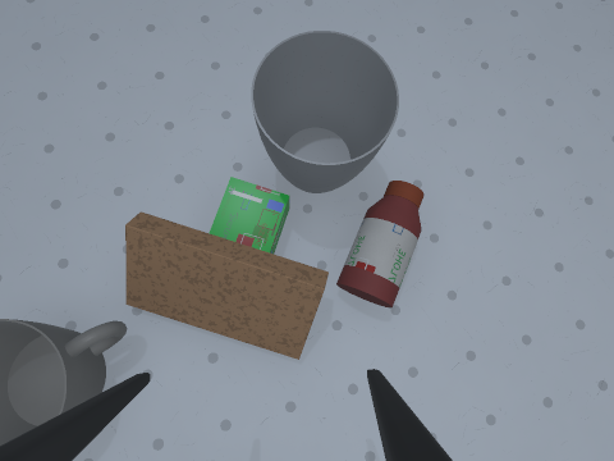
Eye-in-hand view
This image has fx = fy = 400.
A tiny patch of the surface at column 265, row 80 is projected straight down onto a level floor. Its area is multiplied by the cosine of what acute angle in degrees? 87°
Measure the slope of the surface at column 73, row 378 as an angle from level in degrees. 87°
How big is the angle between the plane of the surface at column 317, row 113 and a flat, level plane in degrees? 76°
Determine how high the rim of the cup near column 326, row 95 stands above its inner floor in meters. 0.101 metres
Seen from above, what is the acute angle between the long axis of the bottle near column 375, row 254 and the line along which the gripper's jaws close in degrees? 66°
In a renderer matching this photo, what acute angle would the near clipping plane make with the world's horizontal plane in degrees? 13°
